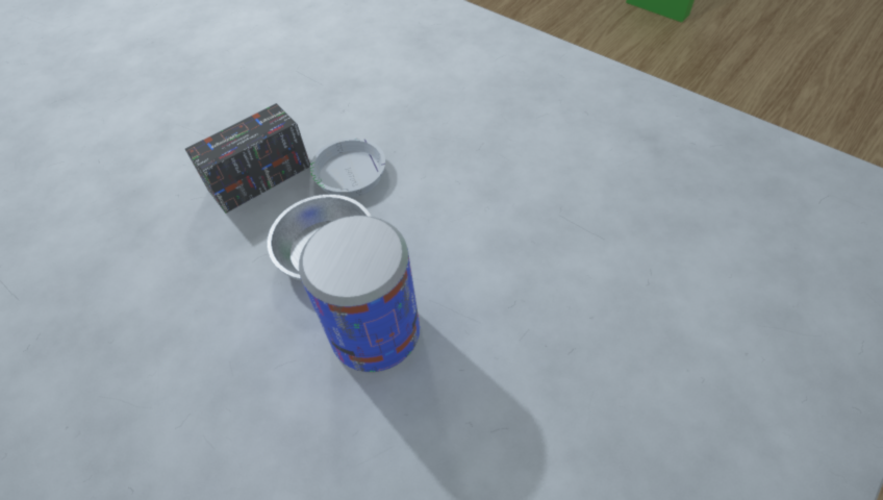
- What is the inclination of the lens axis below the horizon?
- about 54°
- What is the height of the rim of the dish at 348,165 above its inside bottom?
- about 1.1cm
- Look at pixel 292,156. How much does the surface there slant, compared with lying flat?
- about 90°
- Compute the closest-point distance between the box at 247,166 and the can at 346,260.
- about 16.3cm
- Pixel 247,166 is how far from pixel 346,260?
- about 21.4cm
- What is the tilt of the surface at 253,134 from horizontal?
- about 0°
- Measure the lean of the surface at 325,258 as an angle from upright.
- about 90°
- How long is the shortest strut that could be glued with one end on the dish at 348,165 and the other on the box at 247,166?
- about 0.6cm
